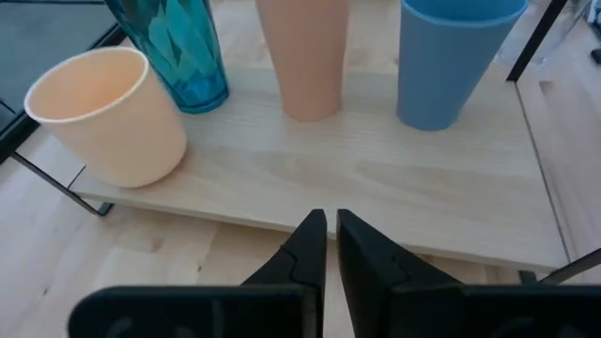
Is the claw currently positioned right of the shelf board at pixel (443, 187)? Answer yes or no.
No
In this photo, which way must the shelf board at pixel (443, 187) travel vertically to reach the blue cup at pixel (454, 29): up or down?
Up
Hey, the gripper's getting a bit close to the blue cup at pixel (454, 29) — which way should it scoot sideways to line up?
Right
